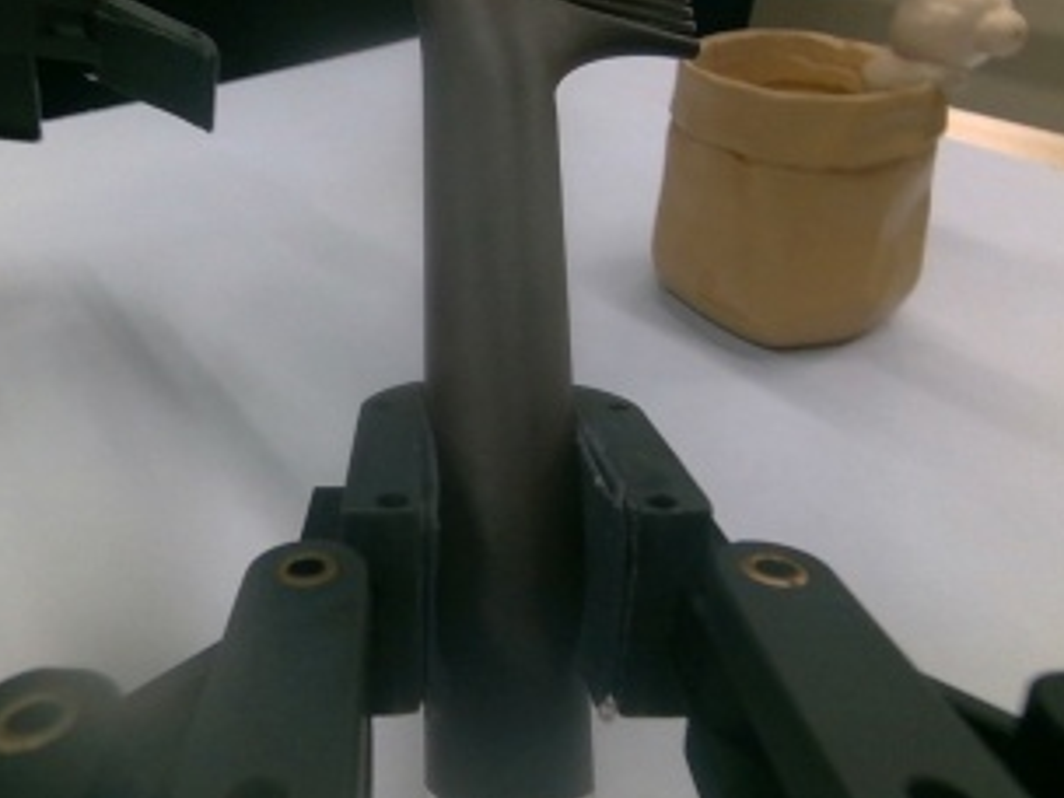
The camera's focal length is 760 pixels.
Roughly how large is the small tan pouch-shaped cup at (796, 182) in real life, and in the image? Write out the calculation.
Real size ≈ 10.6 cm
Edge pixels: (769, 345), (822, 35)
Apparent size = √((822 − 769)² + (345 − 35)²) = 314 px
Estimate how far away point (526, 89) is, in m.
0.089
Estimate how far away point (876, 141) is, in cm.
20.2
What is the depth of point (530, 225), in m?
0.082
